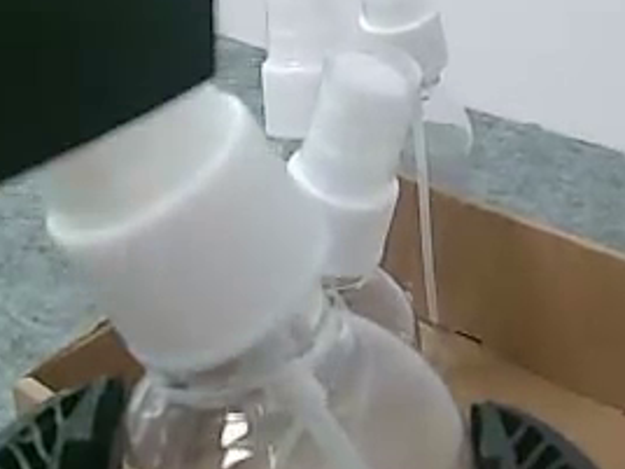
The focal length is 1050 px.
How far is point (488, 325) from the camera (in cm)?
34.2
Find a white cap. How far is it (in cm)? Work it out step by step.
Pixel: (197, 243)
Edge pixels: (119, 129), (261, 337)
Apparent size = sqrt((261 - 119)^2 + (337 - 129)^2) = 252 px
True size ≈ 2.4 cm
Depth = focal length * true size / apparent size = 1050 * 2.4 / 252 = 10.0 cm
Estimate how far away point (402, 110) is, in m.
0.19
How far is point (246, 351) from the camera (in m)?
0.10
